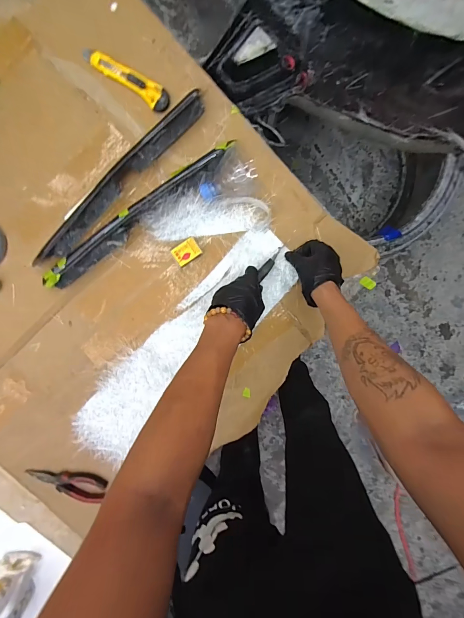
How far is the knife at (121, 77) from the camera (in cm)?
53.6
